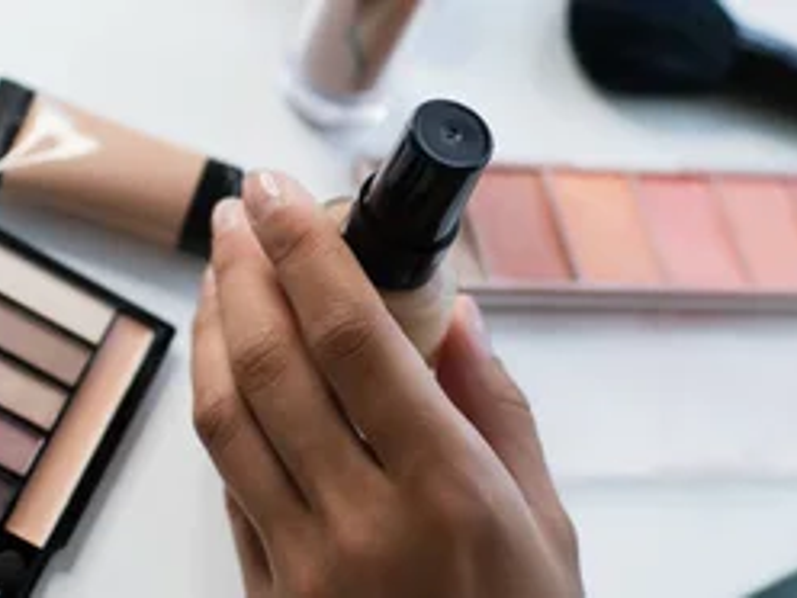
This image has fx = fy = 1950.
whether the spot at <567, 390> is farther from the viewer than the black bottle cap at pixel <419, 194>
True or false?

True

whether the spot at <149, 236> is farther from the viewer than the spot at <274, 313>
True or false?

True

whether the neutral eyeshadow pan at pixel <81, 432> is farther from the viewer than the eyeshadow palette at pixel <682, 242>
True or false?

False

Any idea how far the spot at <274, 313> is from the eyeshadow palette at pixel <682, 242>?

199 mm

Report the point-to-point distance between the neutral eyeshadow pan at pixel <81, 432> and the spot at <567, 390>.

133 mm

